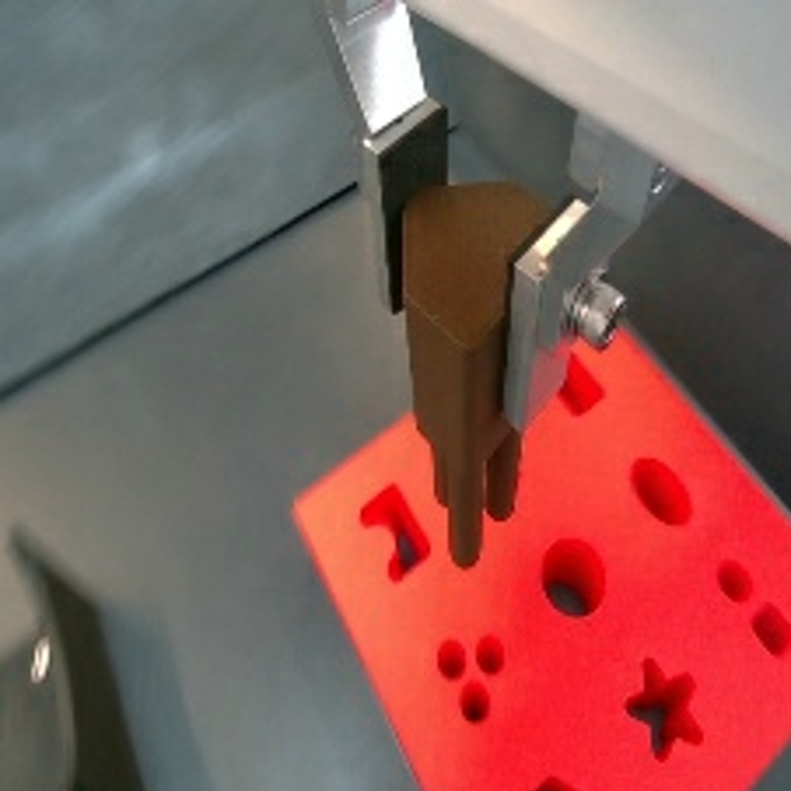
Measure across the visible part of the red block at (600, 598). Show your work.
Physical span: about 22.8 cm
Opposite edges: (408, 753), (752, 477)
Span in the image = sqrt((752 - 408)^2 + (753 - 477)^2) = 441 px
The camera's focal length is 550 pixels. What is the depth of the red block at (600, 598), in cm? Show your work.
Depth = focal length * physical span / span in the image = 550 * 22.8 / 441 = 28.4 cm
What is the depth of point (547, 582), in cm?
33.4
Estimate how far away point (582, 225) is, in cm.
10.8
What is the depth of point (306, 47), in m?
0.472
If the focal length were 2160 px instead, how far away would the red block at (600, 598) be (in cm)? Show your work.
Depth = focal length * physical span / span in the image = 2160 * 22.8 / 441 = 111.7 cm
